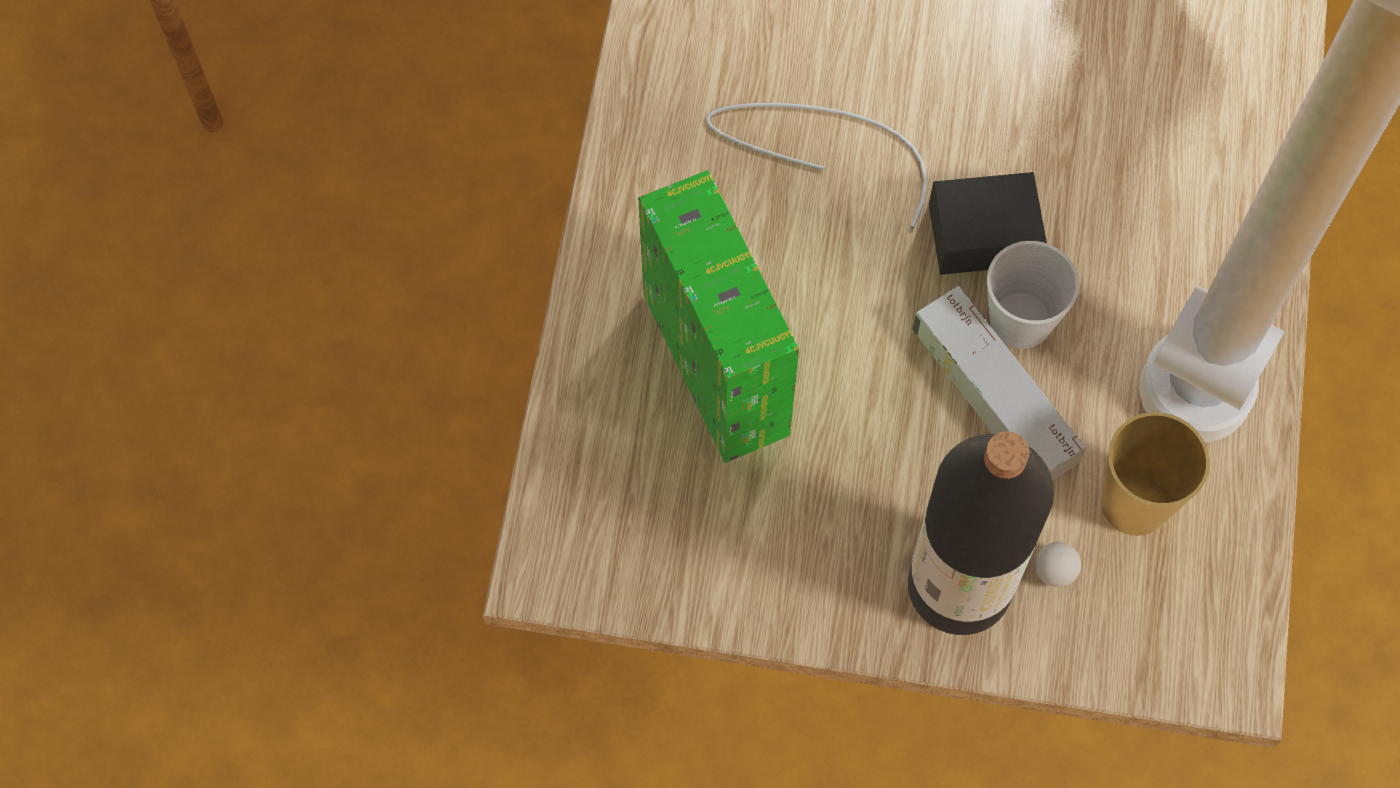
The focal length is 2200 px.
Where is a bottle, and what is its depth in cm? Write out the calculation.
Location: (979, 532)
Edge pixels: (926, 512), (1032, 552)
Span in the image = sqrt((1032 - 926)^2 + (552 - 512)^2) = 113 px
Physical span: about 8.4 cm
Distance from the camera = focal length * physical span / span in the image = 2200 * 8.4 / 113 = 163.5 cm
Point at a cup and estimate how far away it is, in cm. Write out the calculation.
Location: (1152, 471)
Edge pixels: (1104, 514), (1191, 426)
Span in the image = sqrt((1191 - 1104)^2 + (514 - 426)^2) = 124 px
Physical span: about 10.6 cm
Distance from the camera = focal length * physical span / span in the image = 2200 * 10.6 / 124 = 188.1 cm
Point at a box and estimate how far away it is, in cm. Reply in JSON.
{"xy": [717, 316], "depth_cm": 173.3}
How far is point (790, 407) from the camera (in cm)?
183.3
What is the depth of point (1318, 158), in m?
1.482
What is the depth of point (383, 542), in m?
2.636
